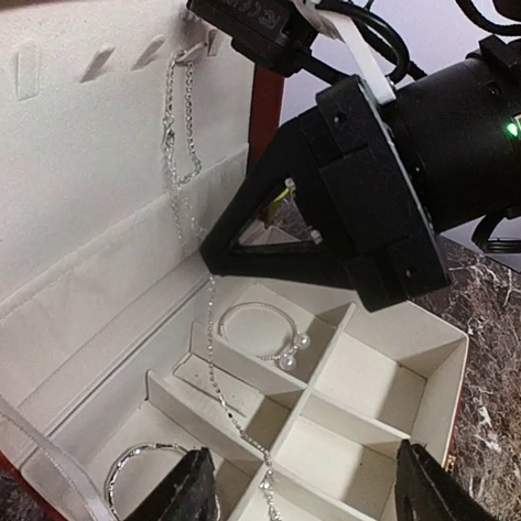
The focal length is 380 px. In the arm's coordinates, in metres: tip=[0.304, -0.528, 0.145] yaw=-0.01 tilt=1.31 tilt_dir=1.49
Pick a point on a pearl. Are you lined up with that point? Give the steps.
Pearl: pixel (302, 340)
Where the gripper would land if it went straight down: below the picture
Error right in the picture ≈ 0.029 m
Error up in the picture ≈ 0.143 m
Picture right, in the arm's axes = (cos(yaw), sin(yaw)) = (cos(-0.01), sin(-0.01)) = (1.000, -0.010)
Picture up, in the arm's axes = (-sin(yaw), cos(yaw)) = (0.010, 1.000)
Move = error right × picture right + error up × picture up = 0.029 × (1.000, -0.010) + 0.143 × (0.010, 1.000) = (0.030, 0.143) m
New position = tip + move = (0.304, -0.528) + (0.030, 0.143) = (0.334, -0.385) m
Length of the move = √(0.030² + 0.143²) = 0.146 m
Lined up (within 0.02 m)? 0.146 ≥ 0.02, so no
